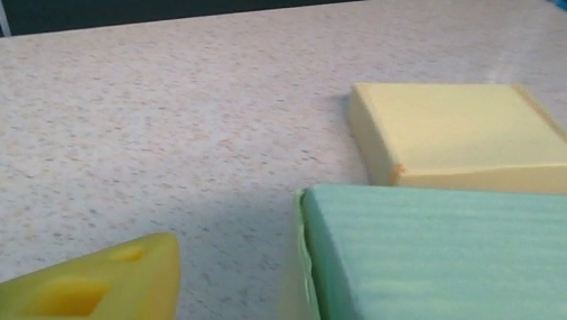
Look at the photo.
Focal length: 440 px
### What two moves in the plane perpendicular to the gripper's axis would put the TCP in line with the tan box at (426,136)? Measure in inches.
right: 4.9, down: 4.0

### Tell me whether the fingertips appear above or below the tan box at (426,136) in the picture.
below

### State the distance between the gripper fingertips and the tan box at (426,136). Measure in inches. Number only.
10.5

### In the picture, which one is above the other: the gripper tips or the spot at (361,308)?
the gripper tips

